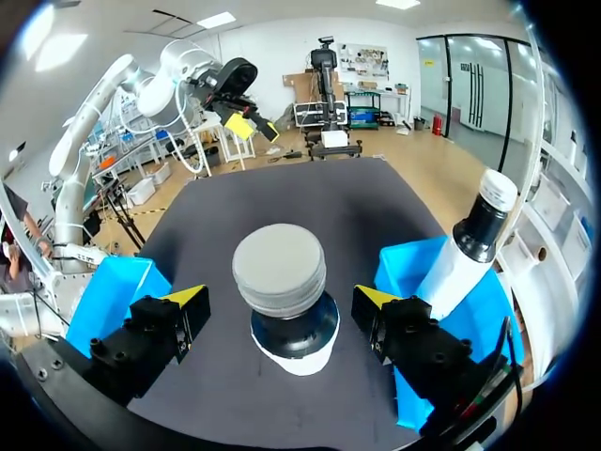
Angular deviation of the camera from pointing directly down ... 49°
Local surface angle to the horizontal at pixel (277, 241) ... 6°
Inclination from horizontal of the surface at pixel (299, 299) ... 84°
